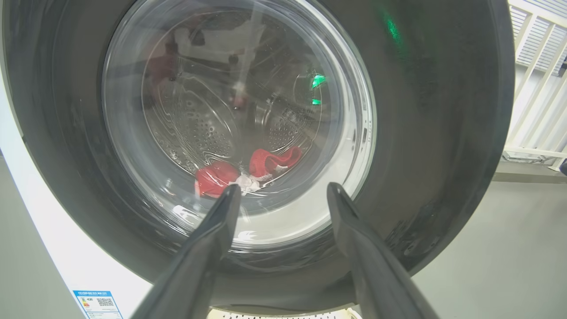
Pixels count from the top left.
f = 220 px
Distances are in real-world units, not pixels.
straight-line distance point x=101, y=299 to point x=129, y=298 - 53 mm.
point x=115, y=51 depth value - 235 mm.
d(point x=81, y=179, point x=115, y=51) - 158 mm.
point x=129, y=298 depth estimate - 387 mm.
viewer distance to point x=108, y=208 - 271 mm.
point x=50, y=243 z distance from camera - 315 mm.
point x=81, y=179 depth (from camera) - 249 mm.
